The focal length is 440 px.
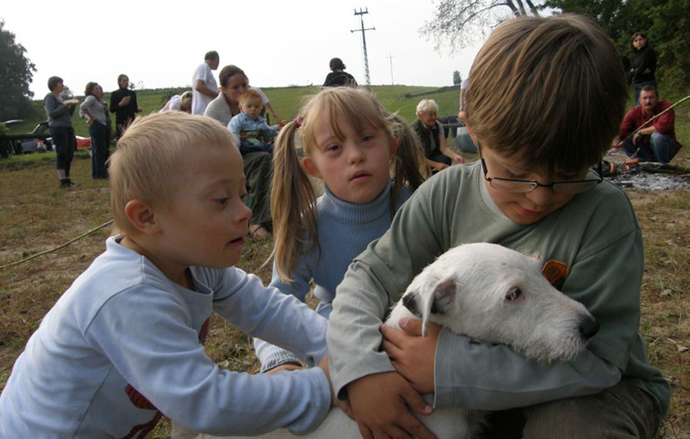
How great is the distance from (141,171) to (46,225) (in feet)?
25.2

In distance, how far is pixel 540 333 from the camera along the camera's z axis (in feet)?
4.99

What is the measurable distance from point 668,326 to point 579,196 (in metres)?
2.14

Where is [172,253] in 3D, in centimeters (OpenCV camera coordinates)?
(-67, 13, 172)

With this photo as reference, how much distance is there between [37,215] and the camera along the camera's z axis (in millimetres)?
8617

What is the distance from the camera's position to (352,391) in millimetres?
1588

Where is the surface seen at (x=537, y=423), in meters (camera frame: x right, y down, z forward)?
(0.68, 0.72, 1.56)

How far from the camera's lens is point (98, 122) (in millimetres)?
12531

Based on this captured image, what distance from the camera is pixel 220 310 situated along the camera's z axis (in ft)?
7.11

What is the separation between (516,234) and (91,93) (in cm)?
1412

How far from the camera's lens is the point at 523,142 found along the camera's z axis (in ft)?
5.02

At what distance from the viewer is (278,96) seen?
130 ft

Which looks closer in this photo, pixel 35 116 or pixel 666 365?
pixel 666 365

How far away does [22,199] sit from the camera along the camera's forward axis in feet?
35.6

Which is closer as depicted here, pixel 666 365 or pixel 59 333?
pixel 59 333

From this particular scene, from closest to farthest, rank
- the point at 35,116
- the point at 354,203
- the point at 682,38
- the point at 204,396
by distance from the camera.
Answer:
the point at 204,396 < the point at 354,203 < the point at 682,38 < the point at 35,116

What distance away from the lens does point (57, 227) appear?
7715 mm

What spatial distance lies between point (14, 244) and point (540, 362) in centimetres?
785

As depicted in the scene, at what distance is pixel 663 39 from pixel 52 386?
94.3 ft

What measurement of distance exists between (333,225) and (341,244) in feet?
0.43

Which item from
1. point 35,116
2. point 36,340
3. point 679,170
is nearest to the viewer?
point 36,340

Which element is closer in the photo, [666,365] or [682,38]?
[666,365]

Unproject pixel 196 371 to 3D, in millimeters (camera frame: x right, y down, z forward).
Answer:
(-487, 497, 1446)
